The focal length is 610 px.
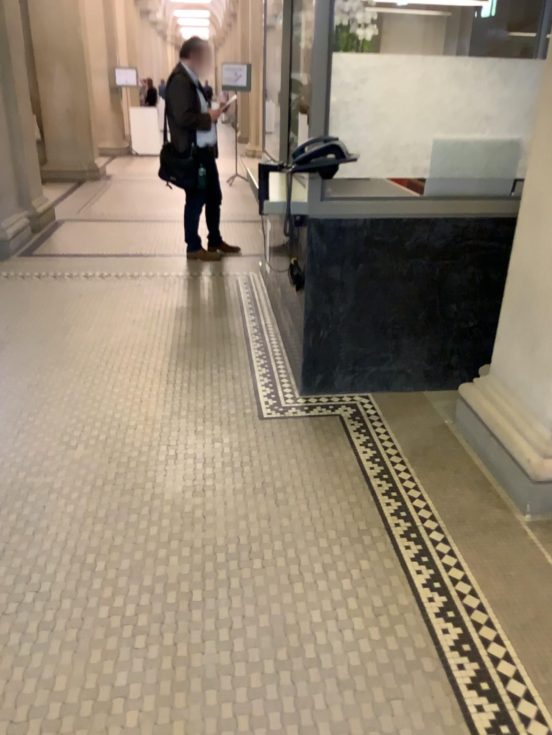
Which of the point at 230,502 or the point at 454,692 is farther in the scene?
the point at 230,502

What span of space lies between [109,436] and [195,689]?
1.39 meters

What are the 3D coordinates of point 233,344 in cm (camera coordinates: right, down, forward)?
(-28, -13, 380)

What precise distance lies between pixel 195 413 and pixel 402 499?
3.65 feet

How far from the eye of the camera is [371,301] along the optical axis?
3.00 m

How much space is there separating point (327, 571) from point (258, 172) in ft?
5.79

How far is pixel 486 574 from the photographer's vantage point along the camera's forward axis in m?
2.00

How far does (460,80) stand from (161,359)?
2118 mm

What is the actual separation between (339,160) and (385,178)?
1.29ft

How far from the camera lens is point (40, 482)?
7.95ft

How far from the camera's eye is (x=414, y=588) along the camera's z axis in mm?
1936

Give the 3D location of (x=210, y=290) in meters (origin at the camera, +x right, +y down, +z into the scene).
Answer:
(-0.53, -0.59, 4.76)

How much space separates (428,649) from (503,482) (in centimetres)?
89

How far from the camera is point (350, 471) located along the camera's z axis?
2547mm

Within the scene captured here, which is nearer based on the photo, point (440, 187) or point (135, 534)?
point (135, 534)

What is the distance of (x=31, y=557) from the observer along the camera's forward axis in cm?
204

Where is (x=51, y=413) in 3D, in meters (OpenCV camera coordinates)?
(-1.09, 0.23, 2.94)

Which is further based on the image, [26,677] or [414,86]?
[414,86]

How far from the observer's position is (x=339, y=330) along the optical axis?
3.03 meters

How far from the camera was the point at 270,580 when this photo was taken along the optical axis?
1.97 metres

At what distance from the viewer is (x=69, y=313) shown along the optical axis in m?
4.25

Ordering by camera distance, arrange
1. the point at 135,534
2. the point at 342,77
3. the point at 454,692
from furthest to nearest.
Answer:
the point at 342,77
the point at 135,534
the point at 454,692

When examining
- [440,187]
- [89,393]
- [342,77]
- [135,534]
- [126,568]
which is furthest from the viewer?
[89,393]
